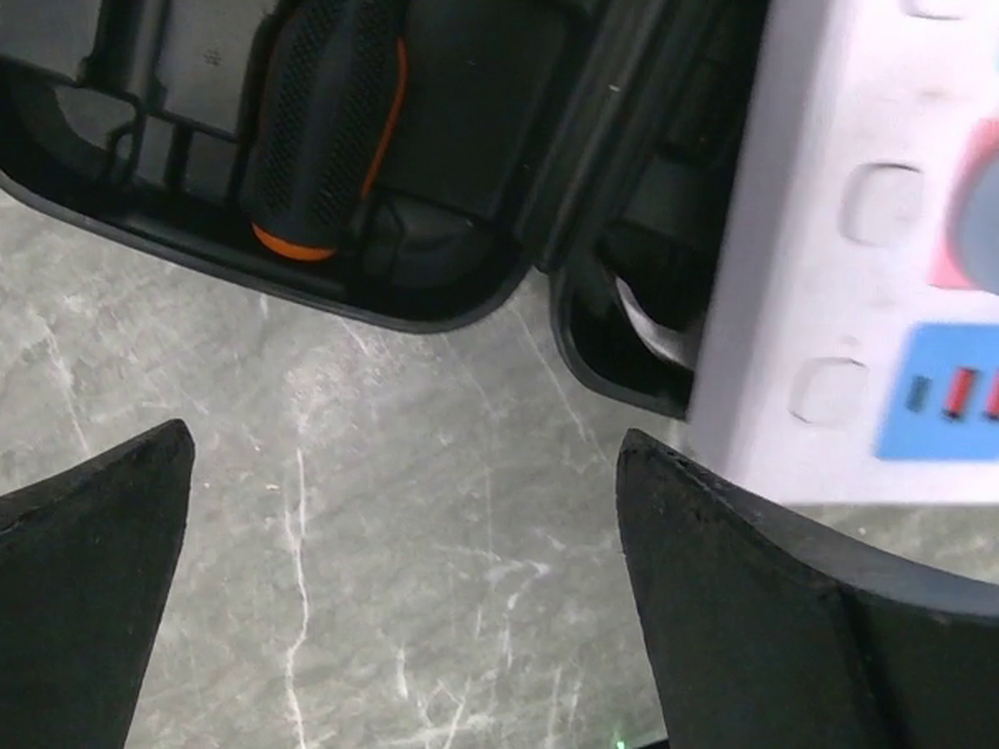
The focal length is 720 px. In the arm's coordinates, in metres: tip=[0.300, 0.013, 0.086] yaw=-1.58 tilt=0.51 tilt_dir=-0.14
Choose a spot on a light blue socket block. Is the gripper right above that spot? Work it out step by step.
Light blue socket block: pixel (950, 346)
Spot straight below the gripper: (397, 315)
Gap right in the picture ≈ 0.121 m
Gap up in the picture ≈ 0.016 m (measured parallel to the ground, though from here the point appears below the landing spot)
Picture right, in the arm's axes = (cos(yaw), sin(yaw)) = (cos(-1.58), sin(-1.58)) = (-0.009, -1.000)
Picture up, in the arm's axes = (-sin(yaw), cos(yaw)) = (1.000, -0.009)
Move = gap right × picture right + gap up × picture up = 0.121 × (-0.009, -1.000) + 0.016 × (1.000, -0.009) = (0.015, -0.121) m
Goal = tip + move = (0.300, 0.013) + (0.015, -0.121) = (0.315, -0.108) m
Length of the move = √(0.015² + (-0.121)²) = 0.122 m
Lined up (within 0.02 m)? 0.122 ≥ 0.02, so no
